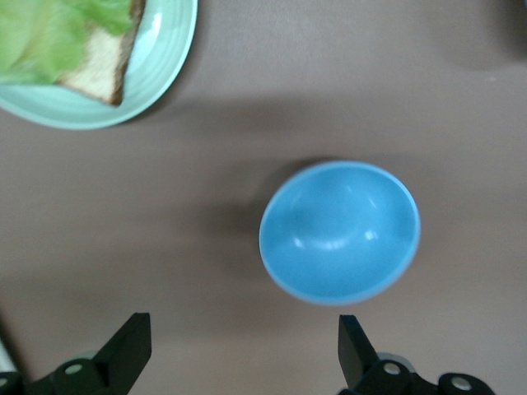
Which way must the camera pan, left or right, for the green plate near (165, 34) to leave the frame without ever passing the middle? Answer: right
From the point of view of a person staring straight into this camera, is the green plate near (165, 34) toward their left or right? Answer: right
